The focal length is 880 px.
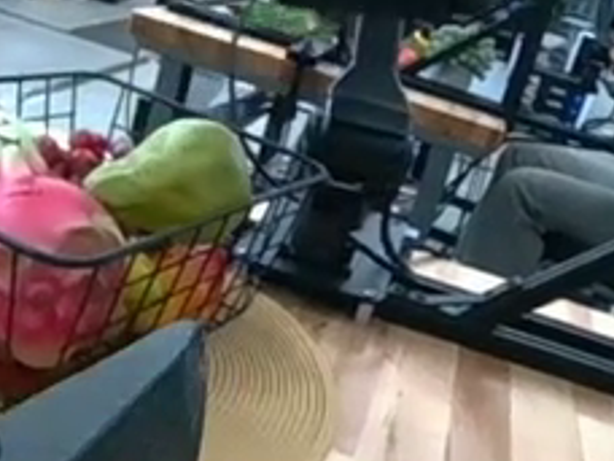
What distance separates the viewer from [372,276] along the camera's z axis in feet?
2.387

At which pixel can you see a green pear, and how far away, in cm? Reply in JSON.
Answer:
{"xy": [176, 168], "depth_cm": 50.8}

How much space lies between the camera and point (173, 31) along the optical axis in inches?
67.18

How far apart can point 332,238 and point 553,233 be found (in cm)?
134.0

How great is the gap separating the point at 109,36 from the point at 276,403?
4520 mm

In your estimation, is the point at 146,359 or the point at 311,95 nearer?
the point at 146,359

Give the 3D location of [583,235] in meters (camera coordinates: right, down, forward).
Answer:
(0.621, 0.012, 1.915)

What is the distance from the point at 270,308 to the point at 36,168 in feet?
0.789

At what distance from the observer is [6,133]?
51.0 cm

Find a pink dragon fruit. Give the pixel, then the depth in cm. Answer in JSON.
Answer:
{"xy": [22, 265], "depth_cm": 41.8}

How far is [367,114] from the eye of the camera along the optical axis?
0.672 meters

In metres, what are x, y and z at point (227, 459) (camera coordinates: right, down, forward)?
(-0.043, 0.127, 0.492)

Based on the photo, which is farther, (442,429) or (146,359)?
(442,429)

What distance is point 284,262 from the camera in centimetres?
71.6

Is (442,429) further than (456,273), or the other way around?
(456,273)

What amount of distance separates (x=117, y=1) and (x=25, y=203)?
17.763 feet

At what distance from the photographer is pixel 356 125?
67.5cm

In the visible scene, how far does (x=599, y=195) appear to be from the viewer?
1889mm

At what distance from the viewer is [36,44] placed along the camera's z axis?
14.553ft
